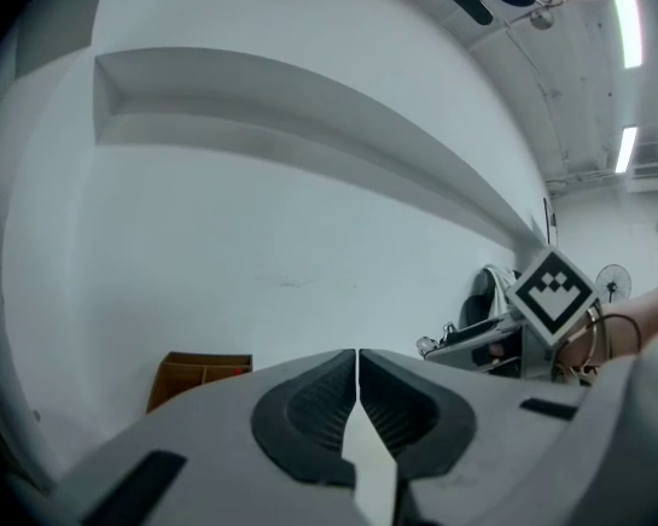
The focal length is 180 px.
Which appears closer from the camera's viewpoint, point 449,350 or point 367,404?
point 367,404

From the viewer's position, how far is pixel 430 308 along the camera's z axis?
24.08 inches

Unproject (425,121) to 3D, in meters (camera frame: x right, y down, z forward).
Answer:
(0.259, -0.399, 0.382)

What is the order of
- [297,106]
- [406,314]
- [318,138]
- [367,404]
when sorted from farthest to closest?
[406,314] → [318,138] → [297,106] → [367,404]

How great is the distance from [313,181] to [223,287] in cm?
33.2

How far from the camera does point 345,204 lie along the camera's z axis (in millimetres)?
483

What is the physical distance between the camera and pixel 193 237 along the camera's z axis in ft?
1.157

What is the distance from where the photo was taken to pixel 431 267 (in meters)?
0.611

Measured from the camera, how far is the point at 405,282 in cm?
56.3

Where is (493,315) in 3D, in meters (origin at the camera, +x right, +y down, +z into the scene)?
(0.719, 0.245, 0.604)

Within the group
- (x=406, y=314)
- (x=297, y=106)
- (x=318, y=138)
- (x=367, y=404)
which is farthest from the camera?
(x=406, y=314)

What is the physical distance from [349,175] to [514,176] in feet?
3.414

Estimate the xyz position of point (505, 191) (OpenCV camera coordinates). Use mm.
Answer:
(833, -344, 595)

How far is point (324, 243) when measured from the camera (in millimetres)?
463

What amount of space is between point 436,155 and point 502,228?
38.17 inches

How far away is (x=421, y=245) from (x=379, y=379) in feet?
1.989

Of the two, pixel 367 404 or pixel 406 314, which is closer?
pixel 367 404

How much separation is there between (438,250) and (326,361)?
69.4 cm

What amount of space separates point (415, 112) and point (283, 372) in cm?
59.7

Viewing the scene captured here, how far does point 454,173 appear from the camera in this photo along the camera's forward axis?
0.540 metres

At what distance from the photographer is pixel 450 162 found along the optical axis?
48.6 centimetres

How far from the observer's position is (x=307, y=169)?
1.450ft

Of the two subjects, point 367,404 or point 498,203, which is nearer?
point 367,404
